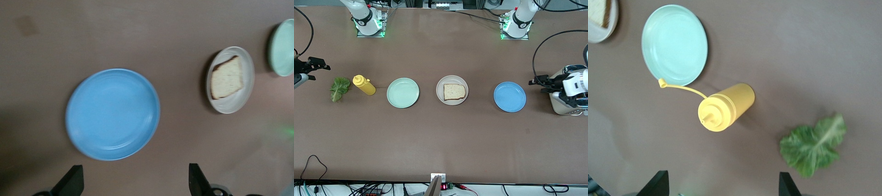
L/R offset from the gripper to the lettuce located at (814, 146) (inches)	right 7
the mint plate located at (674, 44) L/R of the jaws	left
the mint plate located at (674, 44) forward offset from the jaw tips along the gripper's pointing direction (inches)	14
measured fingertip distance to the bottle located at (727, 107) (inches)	6
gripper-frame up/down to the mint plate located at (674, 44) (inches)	up 7
